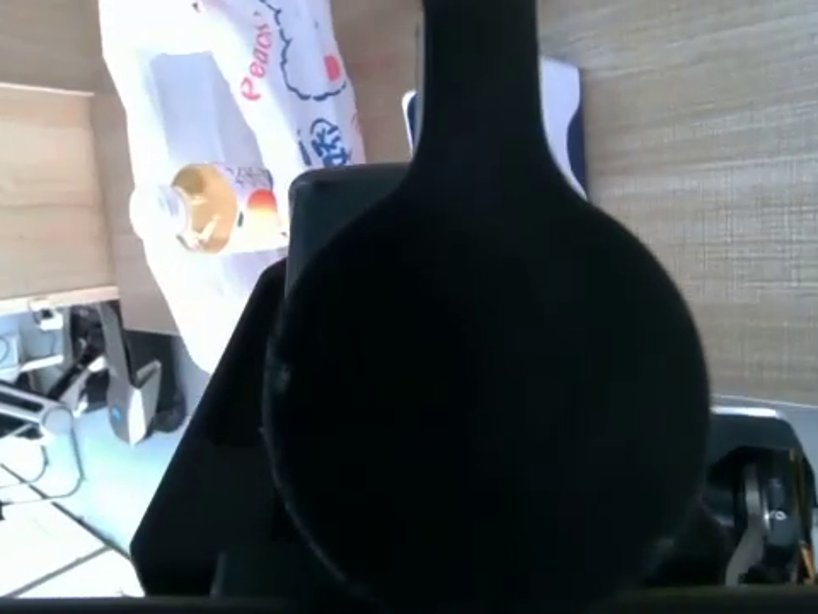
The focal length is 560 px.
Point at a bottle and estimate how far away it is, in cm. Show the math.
Location: (220, 203)
Endpoints: (224, 166), (224, 251)
Size in the image = 251 - 166 = 85 px
True size ~ 6.5 cm
Distance = focal length * true size / size in the image = 560 * 6.5 / 85 = 42.8 cm
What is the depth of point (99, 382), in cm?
198.3
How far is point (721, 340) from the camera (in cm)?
30.9
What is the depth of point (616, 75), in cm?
33.2
